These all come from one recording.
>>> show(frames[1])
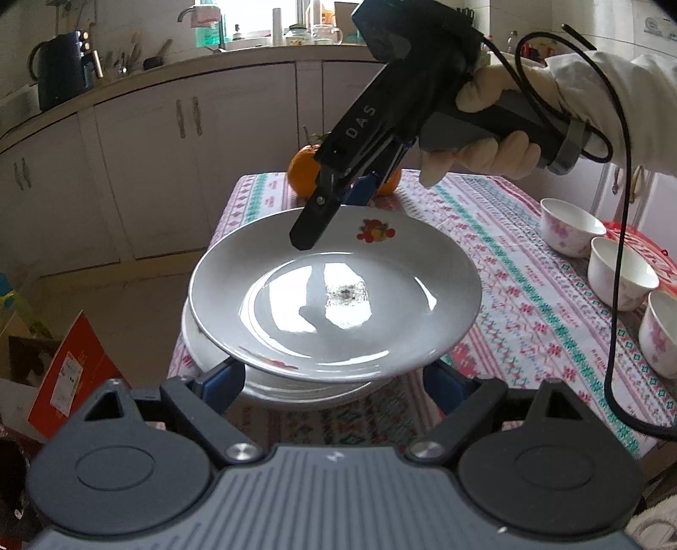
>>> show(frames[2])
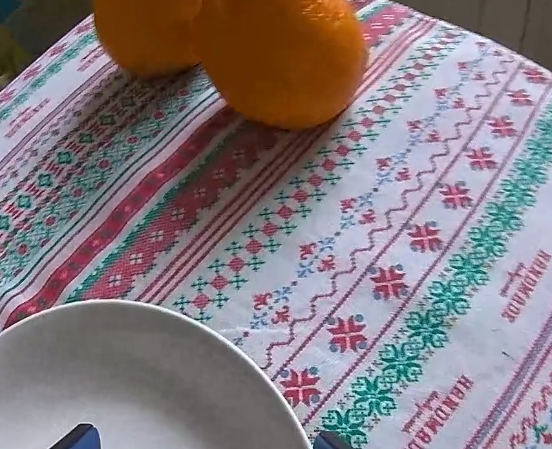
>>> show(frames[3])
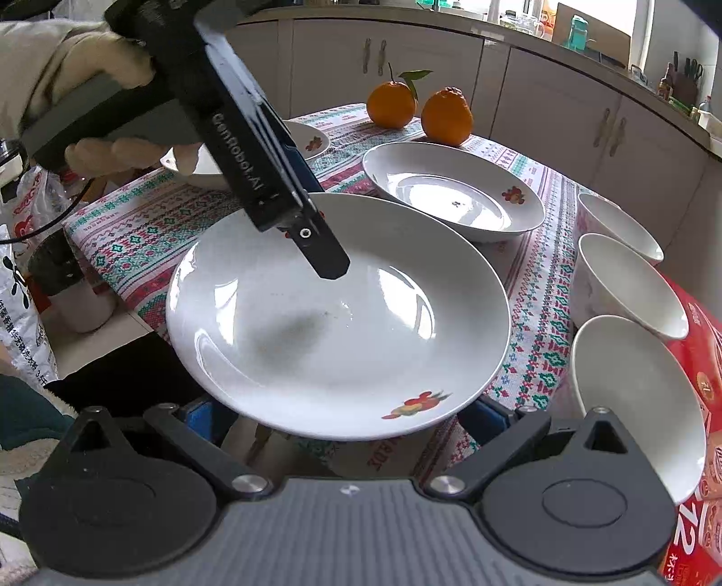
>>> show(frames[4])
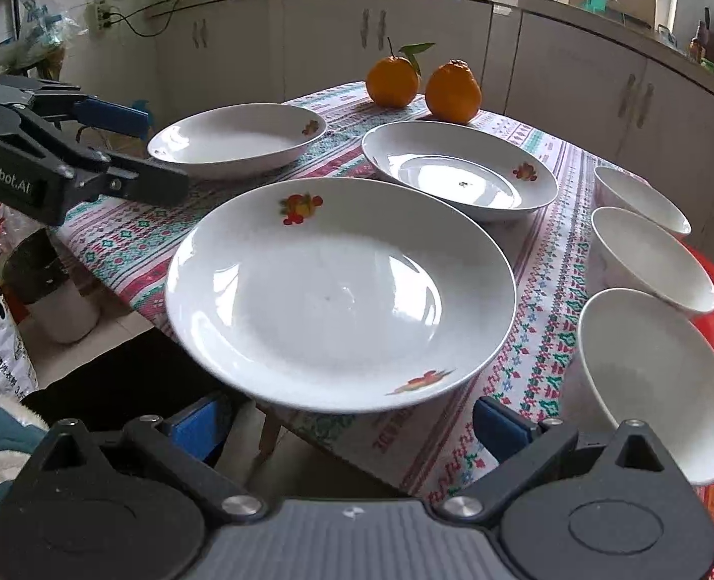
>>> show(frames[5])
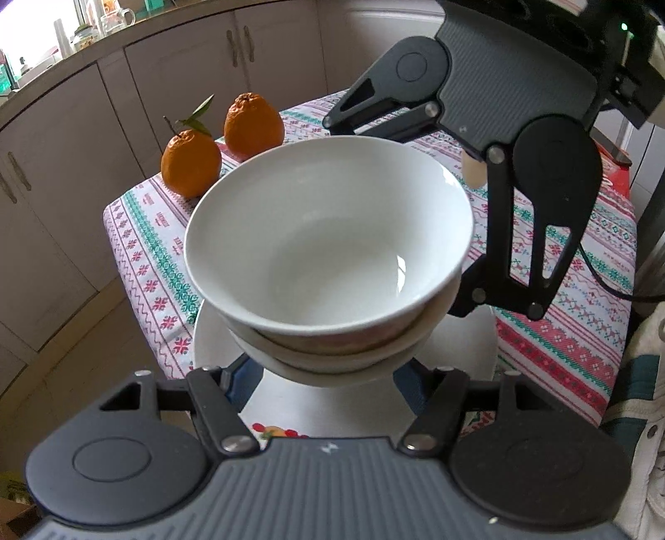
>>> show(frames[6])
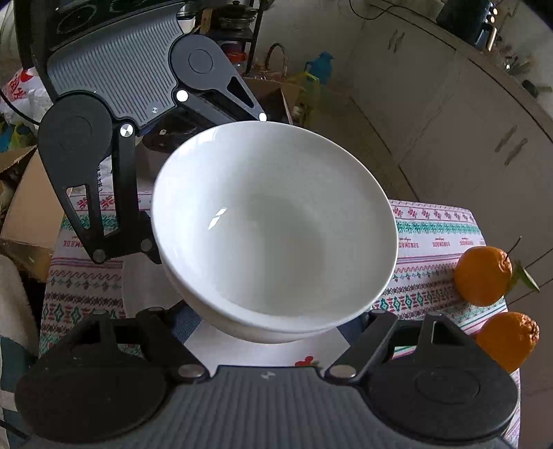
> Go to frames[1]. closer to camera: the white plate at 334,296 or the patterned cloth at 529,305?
the white plate
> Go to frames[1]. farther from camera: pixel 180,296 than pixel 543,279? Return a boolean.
true
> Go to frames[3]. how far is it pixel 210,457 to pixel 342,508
3.1 cm
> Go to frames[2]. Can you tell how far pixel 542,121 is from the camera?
23.3 cm
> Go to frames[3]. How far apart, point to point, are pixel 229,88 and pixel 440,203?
24.8 cm
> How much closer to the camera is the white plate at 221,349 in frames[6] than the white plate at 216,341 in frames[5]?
3.0 cm
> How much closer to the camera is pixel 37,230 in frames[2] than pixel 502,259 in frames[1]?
10.2 cm
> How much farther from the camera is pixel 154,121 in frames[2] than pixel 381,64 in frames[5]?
13.7 cm
